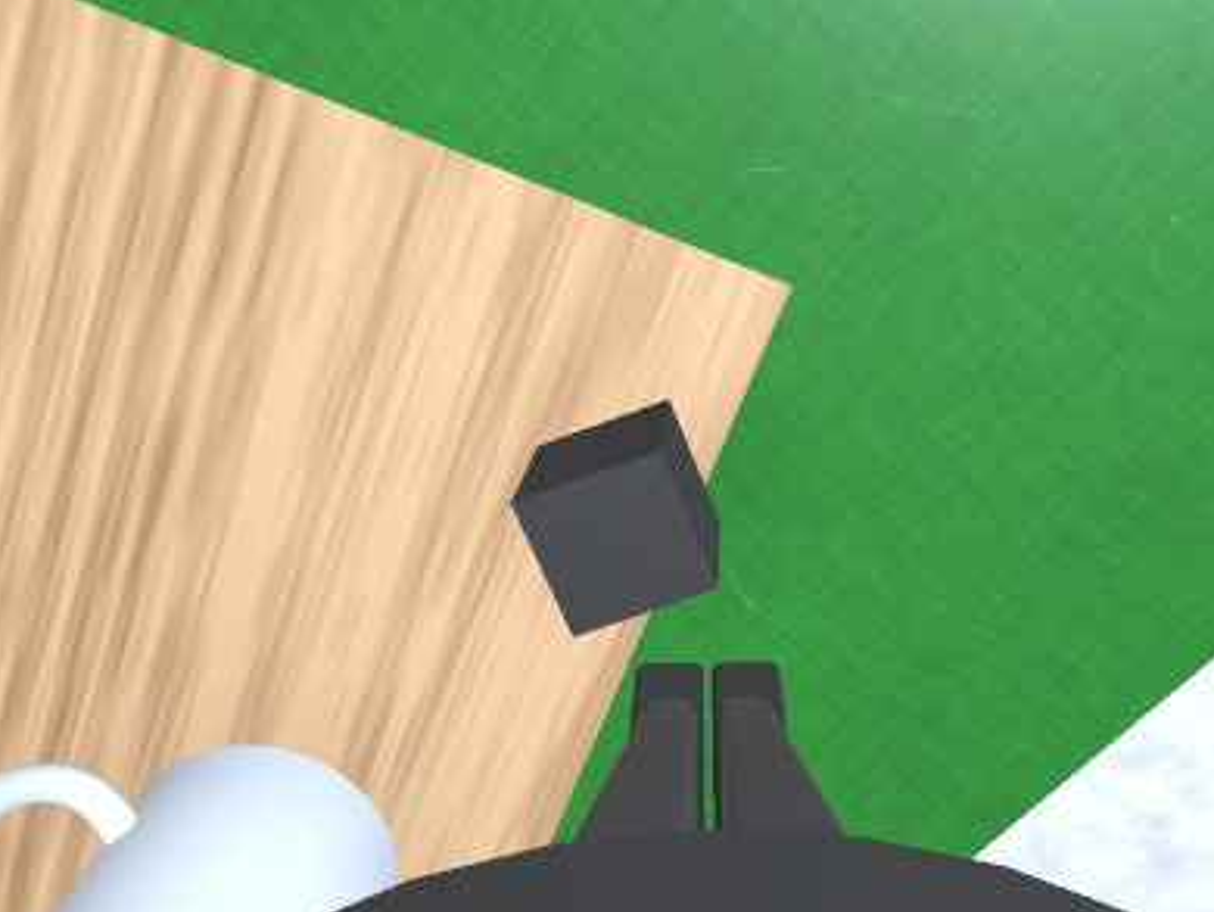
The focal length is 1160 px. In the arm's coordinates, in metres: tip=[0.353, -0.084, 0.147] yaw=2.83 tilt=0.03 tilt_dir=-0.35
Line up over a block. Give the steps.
Block: at (621, 518)
Going straight down, the gripper lands at: (723, 338)
Gap right in the image ~ -0.024 m
Gap up in the image ~ -0.033 m
Image right, in the arm's axes = (cos(yaw), sin(yaw)) = (cos(2.83), sin(2.83)) = (-0.952, 0.307)
Image up, in the arm's axes = (-sin(yaw), cos(yaw)) = (-0.307, -0.952)
Move = gap right * image right + gap up * image up = -0.024 * (-0.952, 0.307) + (-0.033) * (-0.307, -0.952) = (0.033, 0.024) m
New position = tip + move = (0.353, -0.084) + (0.033, 0.024) = (0.386, -0.060) m
Distance to move = sqrt(0.033**2 + 0.024**2) = 0.041 m
Lined up before moving (within 0.02 m)? 0.041 >= 0.02, so no
